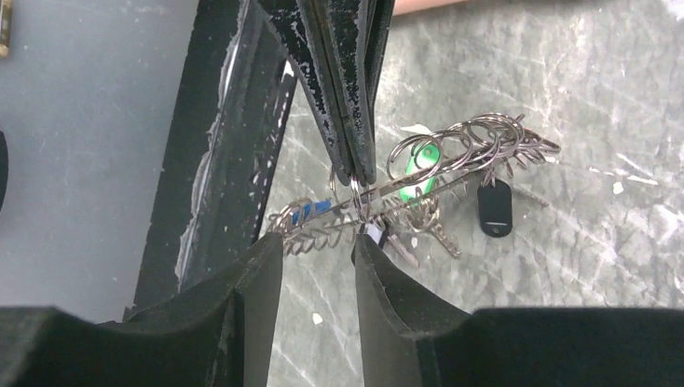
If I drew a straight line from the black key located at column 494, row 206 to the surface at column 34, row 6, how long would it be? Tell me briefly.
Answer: Around 54.9 centimetres, point to point.
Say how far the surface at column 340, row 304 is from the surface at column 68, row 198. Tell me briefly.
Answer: I'd say 32.9 centimetres.
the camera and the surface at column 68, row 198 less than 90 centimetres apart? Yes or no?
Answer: yes
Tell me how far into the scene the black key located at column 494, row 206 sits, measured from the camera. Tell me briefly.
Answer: 29.0 centimetres from the camera.
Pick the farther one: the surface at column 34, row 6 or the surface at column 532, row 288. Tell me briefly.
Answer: I think the surface at column 34, row 6.
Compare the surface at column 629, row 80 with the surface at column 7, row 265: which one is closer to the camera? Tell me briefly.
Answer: The surface at column 629, row 80 is closer to the camera.
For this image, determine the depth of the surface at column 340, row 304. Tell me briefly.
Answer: 33.8 centimetres or so.
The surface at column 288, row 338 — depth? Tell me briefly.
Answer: That's 35.2 centimetres.
